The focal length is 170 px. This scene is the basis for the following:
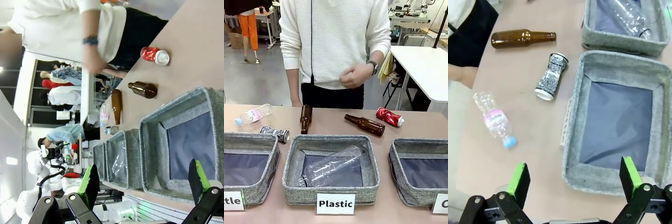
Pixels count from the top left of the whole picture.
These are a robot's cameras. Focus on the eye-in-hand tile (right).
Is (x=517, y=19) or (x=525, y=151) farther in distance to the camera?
(x=517, y=19)

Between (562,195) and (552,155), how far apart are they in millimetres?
101

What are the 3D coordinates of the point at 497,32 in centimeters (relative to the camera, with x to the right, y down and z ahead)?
(-18.5, -24.3, 44.7)

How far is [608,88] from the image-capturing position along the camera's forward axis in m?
0.404

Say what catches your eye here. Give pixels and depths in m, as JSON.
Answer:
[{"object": "patterned can", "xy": [550, 76], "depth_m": 0.394}]

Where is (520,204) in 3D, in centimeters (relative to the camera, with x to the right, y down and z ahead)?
(-2.8, 6.6, 10.5)

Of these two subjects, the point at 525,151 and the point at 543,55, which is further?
the point at 543,55

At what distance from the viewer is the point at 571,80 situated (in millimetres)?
430

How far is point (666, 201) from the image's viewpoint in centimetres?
8.1

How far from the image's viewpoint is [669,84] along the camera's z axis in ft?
1.081

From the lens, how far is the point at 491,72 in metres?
0.474

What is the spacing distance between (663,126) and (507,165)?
40.2 cm

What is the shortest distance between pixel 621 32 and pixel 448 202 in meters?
1.996

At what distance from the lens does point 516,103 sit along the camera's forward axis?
1.439 ft

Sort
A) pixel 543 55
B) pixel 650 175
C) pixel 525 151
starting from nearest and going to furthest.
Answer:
pixel 650 175, pixel 525 151, pixel 543 55

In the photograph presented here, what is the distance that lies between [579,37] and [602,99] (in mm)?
201

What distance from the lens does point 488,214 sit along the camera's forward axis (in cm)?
8.7

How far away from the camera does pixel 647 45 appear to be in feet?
1.144
